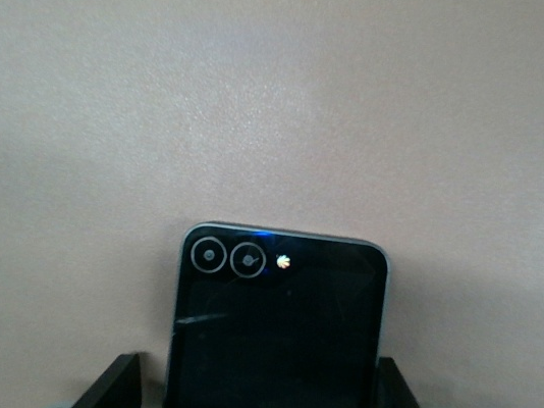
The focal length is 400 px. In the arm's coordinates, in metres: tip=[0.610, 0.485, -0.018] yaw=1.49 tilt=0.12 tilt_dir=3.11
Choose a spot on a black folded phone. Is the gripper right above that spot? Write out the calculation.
Black folded phone: pixel (275, 345)
Going straight down, the gripper lands at: (259, 366)
Gap right in the image: about 0.008 m
Gap up in the image: about 0.017 m
Image right, in the arm's axes = (cos(yaw), sin(yaw)) = (cos(1.49), sin(1.49)) = (0.081, 0.997)
Image up, in the arm's axes = (-sin(yaw), cos(yaw)) = (-0.997, 0.081)
Move = gap right * image right + gap up * image up = 0.008 * (0.081, 0.997) + 0.017 * (-0.997, 0.081) = (-0.016, 0.009) m
Target = tip + move = (0.610, 0.485) + (-0.016, 0.009) = (0.594, 0.494) m
Distance to move = sqrt((-0.016)^2 + 0.009^2) = 0.018 m
Lined up (within 0.02 m)? 0.018 < 0.02, so yes
